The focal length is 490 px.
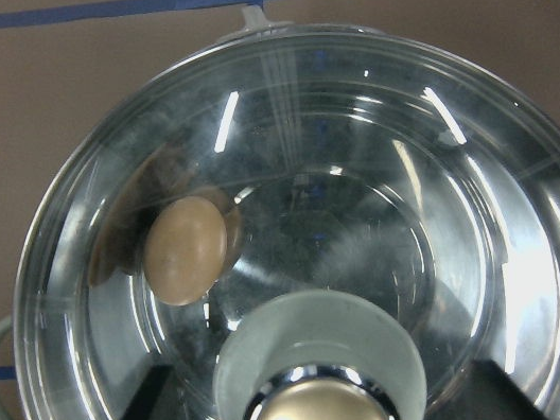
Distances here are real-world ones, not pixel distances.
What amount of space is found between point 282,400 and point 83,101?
25.6cm

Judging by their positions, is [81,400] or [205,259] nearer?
[81,400]

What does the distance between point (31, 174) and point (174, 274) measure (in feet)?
0.482

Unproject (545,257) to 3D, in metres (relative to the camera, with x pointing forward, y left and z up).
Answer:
(0.209, -0.114, -0.020)

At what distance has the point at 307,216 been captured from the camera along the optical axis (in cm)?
28.2

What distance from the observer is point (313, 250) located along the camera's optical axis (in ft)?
0.932

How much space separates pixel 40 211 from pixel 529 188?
0.195 metres

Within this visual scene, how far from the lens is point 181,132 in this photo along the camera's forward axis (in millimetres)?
211

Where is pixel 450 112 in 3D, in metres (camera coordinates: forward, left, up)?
(0.199, -0.070, 0.040)

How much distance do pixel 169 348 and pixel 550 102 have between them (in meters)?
0.270

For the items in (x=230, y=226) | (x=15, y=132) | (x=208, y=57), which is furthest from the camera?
(x=15, y=132)

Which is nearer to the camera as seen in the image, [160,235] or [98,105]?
[160,235]

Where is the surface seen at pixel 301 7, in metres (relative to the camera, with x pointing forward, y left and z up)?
(0.301, -0.014, 0.126)

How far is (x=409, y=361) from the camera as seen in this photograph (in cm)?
15.5

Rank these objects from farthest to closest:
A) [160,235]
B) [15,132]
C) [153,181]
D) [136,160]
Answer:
[15,132] → [160,235] → [153,181] → [136,160]

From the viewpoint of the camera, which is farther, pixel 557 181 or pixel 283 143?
pixel 283 143

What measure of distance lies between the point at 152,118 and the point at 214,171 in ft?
0.231

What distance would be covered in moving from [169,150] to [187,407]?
138 mm

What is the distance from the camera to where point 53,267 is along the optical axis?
0.204 metres

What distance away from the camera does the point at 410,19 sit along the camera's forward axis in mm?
298

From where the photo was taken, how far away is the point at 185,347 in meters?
0.274

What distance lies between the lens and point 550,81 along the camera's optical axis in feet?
0.978

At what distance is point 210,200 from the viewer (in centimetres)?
26.4
